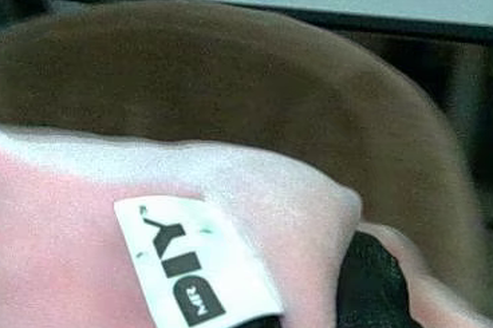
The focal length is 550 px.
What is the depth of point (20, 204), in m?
0.117
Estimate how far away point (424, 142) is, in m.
0.489
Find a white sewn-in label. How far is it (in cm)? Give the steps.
Location: (205, 280)
Edges: (139, 281), (244, 239)
Span in the image = √((244 - 139)² + (281 - 239)²) = 113 px
Physical span ≈ 1.5 cm
Distance from the camera = focal length · physical span / span in the image = 550 · 1.5 / 113 = 7.3 cm
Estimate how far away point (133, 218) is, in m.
0.084
